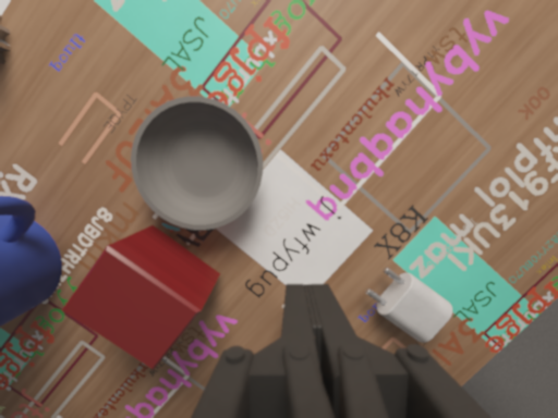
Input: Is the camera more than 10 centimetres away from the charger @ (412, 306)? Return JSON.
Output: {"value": true}
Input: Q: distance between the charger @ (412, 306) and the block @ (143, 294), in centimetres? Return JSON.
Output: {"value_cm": 16.1}
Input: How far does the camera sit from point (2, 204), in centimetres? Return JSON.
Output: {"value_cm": 12.6}
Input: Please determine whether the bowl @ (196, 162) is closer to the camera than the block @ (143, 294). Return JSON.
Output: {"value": false}
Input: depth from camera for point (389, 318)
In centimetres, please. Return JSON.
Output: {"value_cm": 17.4}
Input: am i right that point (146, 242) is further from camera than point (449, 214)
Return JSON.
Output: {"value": false}
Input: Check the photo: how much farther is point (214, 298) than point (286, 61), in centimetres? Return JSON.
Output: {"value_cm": 2.5}
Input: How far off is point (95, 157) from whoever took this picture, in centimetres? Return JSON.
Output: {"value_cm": 17.1}
